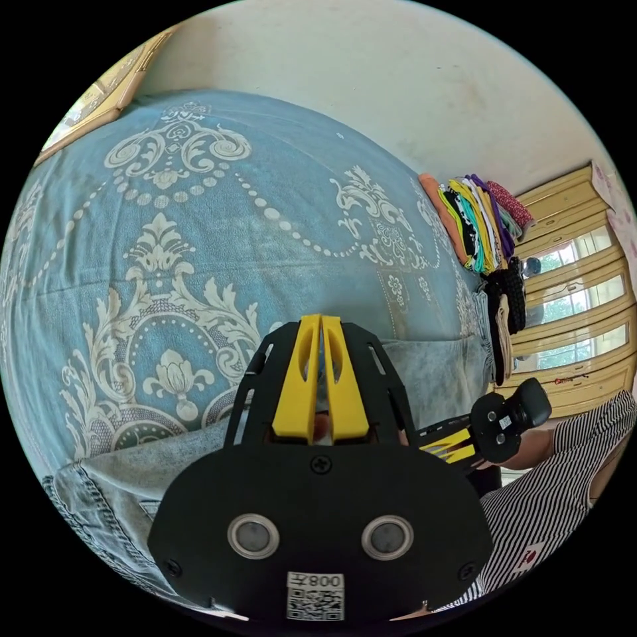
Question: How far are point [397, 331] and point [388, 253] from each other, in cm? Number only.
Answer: 14.7

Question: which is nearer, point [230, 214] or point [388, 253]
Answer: point [230, 214]

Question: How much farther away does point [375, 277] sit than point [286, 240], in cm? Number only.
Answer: 7.3

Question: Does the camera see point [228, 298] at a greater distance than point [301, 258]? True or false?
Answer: false

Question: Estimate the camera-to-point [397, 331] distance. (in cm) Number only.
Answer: 28.5

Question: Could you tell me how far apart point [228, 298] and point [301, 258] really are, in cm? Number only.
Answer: 10.0

